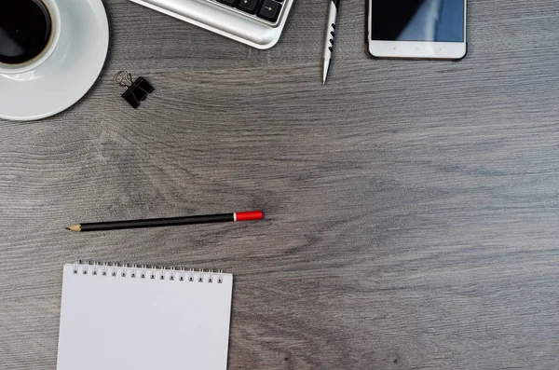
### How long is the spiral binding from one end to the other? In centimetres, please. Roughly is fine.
13

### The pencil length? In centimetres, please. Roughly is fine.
17

